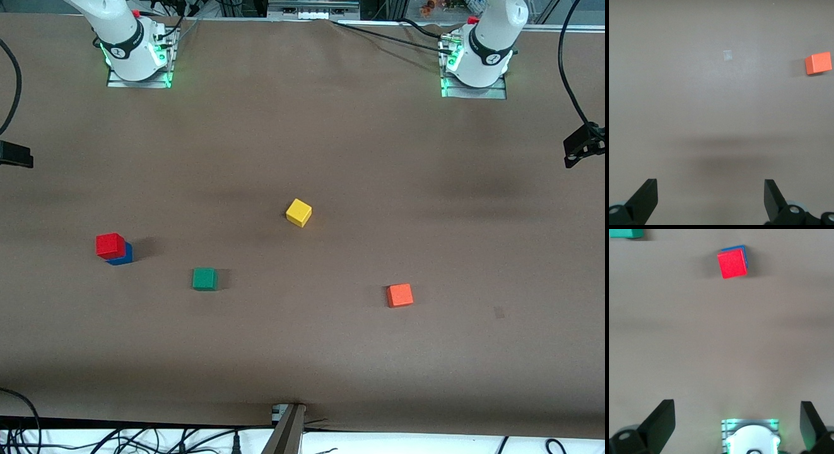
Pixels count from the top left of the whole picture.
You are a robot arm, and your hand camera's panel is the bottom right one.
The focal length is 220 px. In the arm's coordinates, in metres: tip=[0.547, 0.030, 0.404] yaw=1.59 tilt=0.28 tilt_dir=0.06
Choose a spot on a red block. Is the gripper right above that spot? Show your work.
Red block: at (732, 263)
Going straight down, the gripper lands at: (745, 289)
Error right in the image ≈ -0.024 m
Error up in the image ≈ 0.071 m
Image right, in the arm's axes = (cos(yaw), sin(yaw)) = (cos(1.59), sin(1.59)) = (-0.019, 1.000)
Image up, in the arm's axes = (-sin(yaw), cos(yaw)) = (-1.000, -0.019)
Move = error right × image right + error up × image up = -0.024 × (-0.019, 1.000) + 0.071 × (-1.000, -0.019) = (-0.071, -0.025) m
New position = tip + move = (0.547, 0.030) + (-0.071, -0.025) = (0.476, 0.005) m
Length of the move = √((-0.071)² + (-0.025)²) = 0.075 m
Lined up (within 0.02 m)? 0.075 ≥ 0.02, so no
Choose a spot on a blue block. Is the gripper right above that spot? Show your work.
Blue block: at (740, 247)
Going straight down, the gripper lands at: (745, 289)
Error right in the image ≈ -0.007 m
Error up in the image ≈ 0.100 m
Image right, in the arm's axes = (cos(yaw), sin(yaw)) = (cos(1.59), sin(1.59)) = (-0.019, 1.000)
Image up, in the arm's axes = (-sin(yaw), cos(yaw)) = (-1.000, -0.019)
Move = error right × image right + error up × image up = -0.007 × (-0.019, 1.000) + 0.100 × (-1.000, -0.019) = (-0.100, -0.009) m
New position = tip + move = (0.547, 0.030) + (-0.100, -0.009) = (0.447, 0.021) m
Length of the move = √((-0.100)² + (-0.009)²) = 0.100 m
Lined up (within 0.02 m)? 0.100 ≥ 0.02, so no
